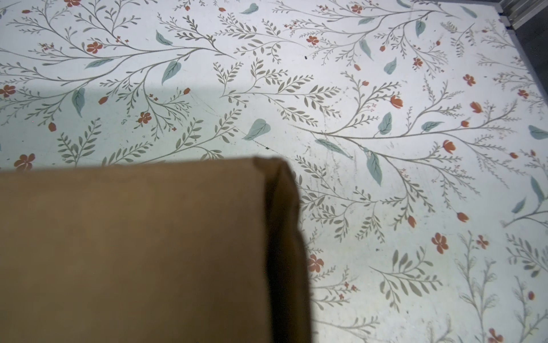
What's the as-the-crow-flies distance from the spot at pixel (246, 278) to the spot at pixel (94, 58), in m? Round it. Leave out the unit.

0.27

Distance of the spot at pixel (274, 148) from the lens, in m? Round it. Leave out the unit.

0.20

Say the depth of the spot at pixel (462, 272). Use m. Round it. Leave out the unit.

0.18

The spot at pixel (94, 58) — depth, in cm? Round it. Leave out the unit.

21

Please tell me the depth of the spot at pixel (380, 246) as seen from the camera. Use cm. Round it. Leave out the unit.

18

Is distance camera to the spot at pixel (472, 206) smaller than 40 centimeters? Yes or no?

Yes

